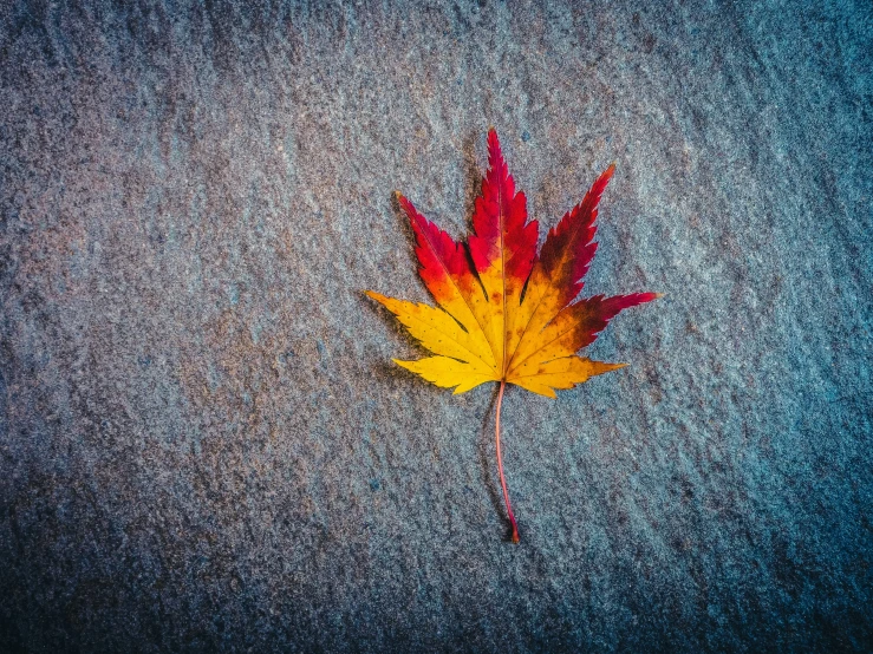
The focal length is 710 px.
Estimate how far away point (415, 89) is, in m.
0.162
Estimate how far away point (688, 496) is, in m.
0.158
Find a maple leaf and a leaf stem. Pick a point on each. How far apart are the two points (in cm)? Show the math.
Maple leaf: pixel (508, 298), depth ~ 14.8 cm
Leaf stem: pixel (501, 468), depth ~ 15.5 cm
Gap across the image ~ 3.7 cm
Depth gap = 15.5 - 14.8 = 0.7 cm
Total distance = sqrt(gap across the image**2 + depth gap**2) = sqrt(3.7**2 + 0.7**2) = 3.8 cm
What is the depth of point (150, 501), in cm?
15.4
